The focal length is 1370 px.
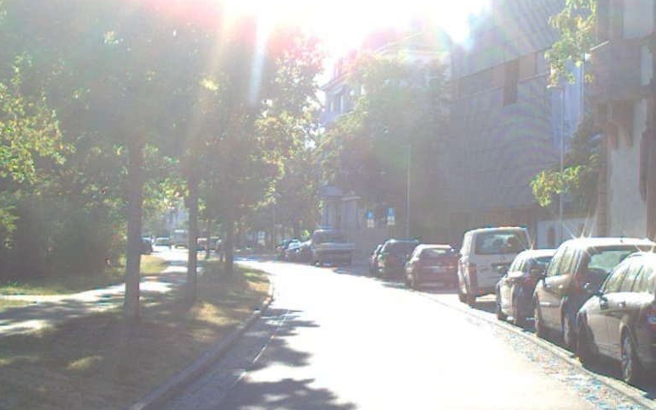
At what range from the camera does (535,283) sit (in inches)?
1012

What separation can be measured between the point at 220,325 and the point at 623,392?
980cm

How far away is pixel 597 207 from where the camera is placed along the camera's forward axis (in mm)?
47431

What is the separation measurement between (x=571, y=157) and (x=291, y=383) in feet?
128

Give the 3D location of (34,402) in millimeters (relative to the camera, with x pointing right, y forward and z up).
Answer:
(-2415, 11502, -1561)

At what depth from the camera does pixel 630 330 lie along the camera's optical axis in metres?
15.4

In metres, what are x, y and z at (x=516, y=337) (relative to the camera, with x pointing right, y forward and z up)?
(3.20, 22.89, -2.13)

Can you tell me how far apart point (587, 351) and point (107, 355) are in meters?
6.44

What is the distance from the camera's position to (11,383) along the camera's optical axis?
12.0 meters

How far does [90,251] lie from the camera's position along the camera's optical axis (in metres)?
47.1

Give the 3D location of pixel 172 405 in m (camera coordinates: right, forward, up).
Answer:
(-1.48, 13.20, -1.82)

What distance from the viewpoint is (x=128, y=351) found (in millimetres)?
17101

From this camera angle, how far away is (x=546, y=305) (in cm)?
2252

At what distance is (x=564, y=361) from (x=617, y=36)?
2034 cm

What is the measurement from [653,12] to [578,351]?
18.5m

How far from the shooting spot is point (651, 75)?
36119 mm

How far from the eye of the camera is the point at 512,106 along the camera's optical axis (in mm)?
76725
